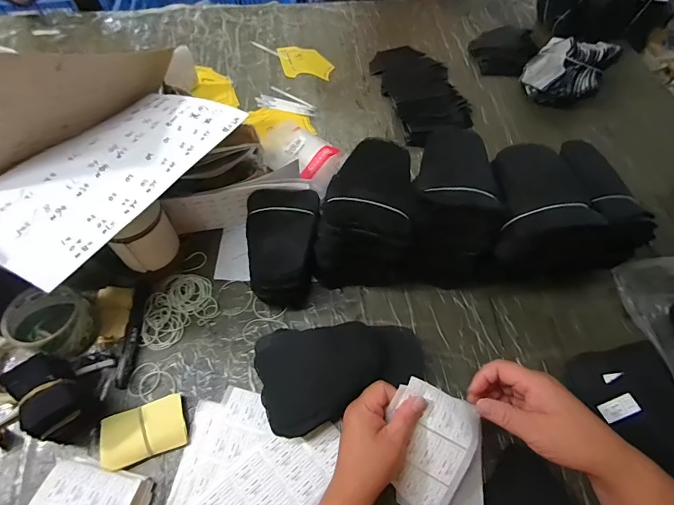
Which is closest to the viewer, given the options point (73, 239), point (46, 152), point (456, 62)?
point (73, 239)

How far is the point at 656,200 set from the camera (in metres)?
0.68

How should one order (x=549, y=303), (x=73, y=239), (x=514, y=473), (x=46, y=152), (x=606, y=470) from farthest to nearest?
(x=549, y=303)
(x=46, y=152)
(x=514, y=473)
(x=73, y=239)
(x=606, y=470)

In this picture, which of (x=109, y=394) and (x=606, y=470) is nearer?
(x=606, y=470)

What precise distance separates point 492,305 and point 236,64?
71.5 cm

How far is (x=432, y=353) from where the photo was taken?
52.7cm

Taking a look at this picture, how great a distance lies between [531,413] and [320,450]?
243mm

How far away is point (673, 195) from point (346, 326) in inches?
24.95

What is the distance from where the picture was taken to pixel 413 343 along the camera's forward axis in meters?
0.48

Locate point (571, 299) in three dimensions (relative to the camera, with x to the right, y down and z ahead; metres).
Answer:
(0.348, 0.069, 0.569)

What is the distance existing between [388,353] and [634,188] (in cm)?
59.2

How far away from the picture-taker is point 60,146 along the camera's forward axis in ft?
1.62

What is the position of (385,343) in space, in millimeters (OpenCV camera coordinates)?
(61, 114, 481)

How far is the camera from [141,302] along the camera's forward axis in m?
0.55

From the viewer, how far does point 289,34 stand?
0.90 meters

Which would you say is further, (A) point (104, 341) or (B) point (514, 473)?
(A) point (104, 341)

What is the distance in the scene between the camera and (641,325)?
535mm

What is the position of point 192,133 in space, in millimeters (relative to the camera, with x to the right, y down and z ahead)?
(-188, -155, 497)

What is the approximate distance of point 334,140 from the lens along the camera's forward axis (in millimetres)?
735

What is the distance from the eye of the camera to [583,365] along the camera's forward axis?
0.49m

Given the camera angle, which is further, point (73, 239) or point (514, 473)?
point (514, 473)

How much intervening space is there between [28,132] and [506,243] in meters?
0.59

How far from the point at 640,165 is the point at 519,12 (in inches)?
20.14
